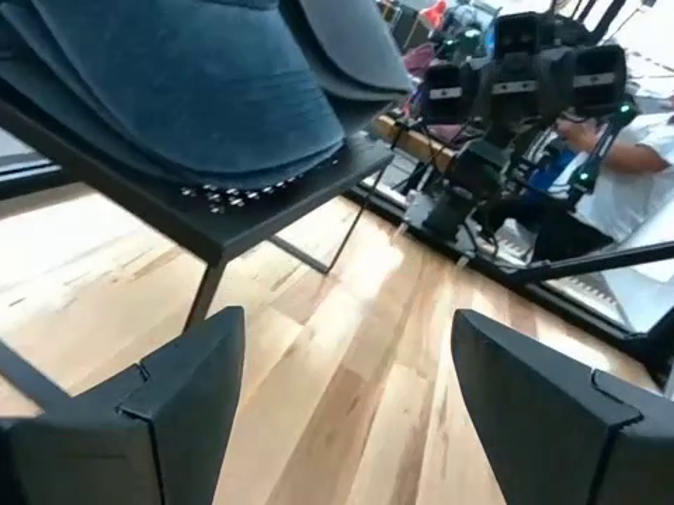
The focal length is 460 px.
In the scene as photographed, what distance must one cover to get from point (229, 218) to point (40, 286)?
8.28 inches

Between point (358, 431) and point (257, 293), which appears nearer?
point (358, 431)

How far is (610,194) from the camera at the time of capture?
1993 millimetres

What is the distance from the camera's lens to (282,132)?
0.220 meters

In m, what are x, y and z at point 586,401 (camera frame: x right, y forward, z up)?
(0.034, 0.065, -0.021)

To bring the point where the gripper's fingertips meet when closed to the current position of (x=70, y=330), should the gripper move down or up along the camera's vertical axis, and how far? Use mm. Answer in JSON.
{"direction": "down", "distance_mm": 33}

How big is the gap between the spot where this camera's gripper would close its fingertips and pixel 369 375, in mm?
308

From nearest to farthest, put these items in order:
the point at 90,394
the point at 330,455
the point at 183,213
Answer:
the point at 90,394 → the point at 183,213 → the point at 330,455

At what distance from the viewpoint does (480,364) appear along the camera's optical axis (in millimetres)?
91

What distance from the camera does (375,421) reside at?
1.174ft

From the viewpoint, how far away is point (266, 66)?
0.715 ft

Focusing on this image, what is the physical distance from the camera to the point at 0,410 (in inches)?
9.17

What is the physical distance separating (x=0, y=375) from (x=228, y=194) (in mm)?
177

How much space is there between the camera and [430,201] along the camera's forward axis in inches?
32.46

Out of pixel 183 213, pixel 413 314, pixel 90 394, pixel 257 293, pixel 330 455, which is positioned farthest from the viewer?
pixel 413 314

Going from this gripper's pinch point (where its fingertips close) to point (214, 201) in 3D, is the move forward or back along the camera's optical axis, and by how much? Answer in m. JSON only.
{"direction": "forward", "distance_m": 0.094}

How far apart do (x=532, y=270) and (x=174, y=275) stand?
56.1 centimetres

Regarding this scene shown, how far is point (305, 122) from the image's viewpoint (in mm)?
232

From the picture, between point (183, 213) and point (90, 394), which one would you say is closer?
point (90, 394)

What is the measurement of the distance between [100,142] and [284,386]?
226 mm

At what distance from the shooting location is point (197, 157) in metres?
0.194

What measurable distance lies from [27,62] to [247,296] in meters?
0.270

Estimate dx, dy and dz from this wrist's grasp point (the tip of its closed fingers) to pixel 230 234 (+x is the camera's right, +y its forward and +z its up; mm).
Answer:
(-48, 80, 27)

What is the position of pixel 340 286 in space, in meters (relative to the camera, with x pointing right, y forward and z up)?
(0.003, 0.513, -0.039)

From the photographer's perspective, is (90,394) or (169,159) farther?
(169,159)

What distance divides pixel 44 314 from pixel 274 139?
214 millimetres

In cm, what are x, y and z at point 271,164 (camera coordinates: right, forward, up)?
(-3.1, 21.2, 4.1)
